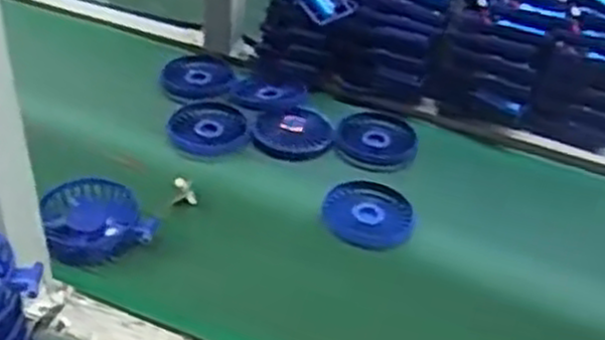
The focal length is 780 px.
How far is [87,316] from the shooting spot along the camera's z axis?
0.616 m

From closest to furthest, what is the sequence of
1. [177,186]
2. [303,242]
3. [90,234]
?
[90,234]
[177,186]
[303,242]

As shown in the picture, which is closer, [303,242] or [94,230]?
[94,230]

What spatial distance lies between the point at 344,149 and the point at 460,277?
0.280m

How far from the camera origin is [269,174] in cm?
79.4

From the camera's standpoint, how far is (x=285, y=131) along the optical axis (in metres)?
0.842

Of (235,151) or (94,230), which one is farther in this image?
(235,151)

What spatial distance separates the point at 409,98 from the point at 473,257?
0.769 ft

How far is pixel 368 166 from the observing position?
827mm

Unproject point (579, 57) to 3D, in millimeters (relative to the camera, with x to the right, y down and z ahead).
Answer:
(292, -118, 852)

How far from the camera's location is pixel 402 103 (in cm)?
90.2

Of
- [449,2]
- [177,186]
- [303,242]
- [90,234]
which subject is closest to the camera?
[90,234]

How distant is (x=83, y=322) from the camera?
1.997 feet

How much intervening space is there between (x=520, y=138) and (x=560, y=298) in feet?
0.812

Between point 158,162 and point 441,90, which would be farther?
point 441,90

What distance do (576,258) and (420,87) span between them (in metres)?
0.300

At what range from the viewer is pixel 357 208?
29.21 inches

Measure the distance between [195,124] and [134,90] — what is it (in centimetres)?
7.6

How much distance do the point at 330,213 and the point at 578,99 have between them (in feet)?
1.025

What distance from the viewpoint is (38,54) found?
78.2 centimetres

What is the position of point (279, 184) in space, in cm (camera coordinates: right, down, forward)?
(-2.4, 1.5, 79.0)

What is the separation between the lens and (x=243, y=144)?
820 mm

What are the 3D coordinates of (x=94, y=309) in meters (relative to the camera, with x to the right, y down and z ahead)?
(-0.171, 0.114, 0.628)
